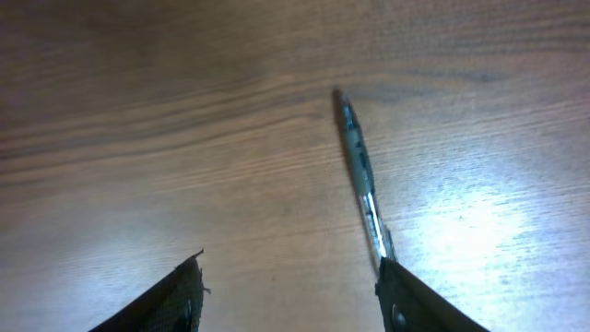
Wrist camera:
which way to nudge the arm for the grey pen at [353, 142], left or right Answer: right
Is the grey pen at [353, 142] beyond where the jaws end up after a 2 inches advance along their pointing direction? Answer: Yes
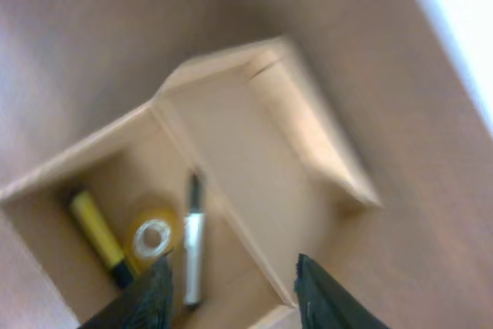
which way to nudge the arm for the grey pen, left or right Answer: left
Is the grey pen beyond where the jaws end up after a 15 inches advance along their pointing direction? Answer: No
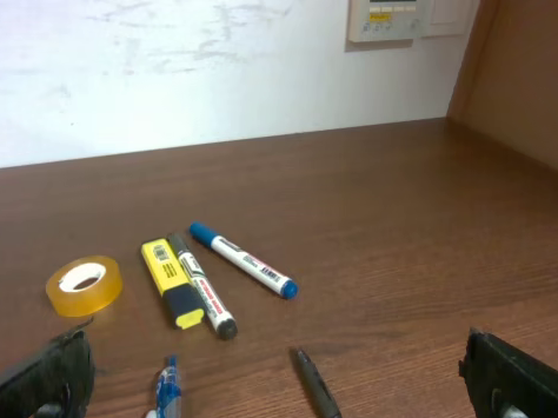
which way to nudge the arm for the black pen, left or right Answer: right
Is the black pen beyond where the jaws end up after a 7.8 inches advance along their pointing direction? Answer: No
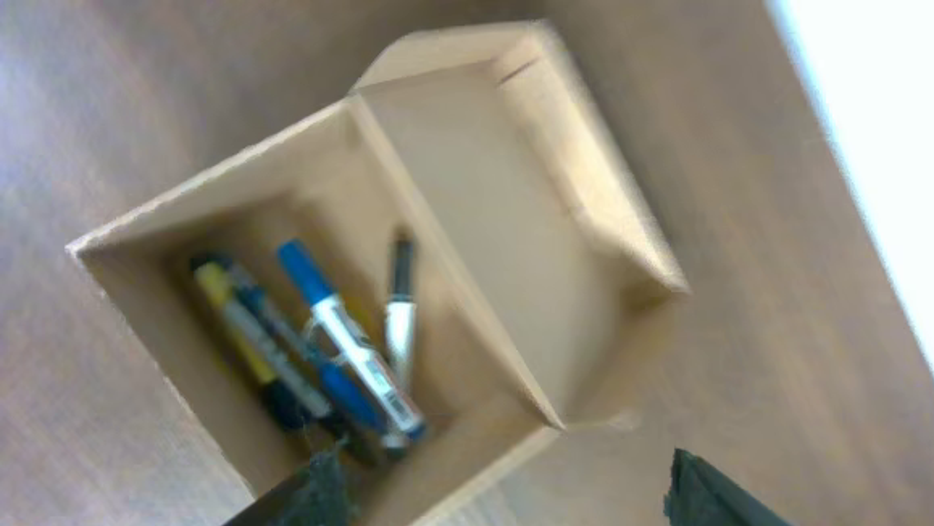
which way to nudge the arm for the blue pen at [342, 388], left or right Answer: left
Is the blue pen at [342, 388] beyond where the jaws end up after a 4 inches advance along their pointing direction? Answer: Yes
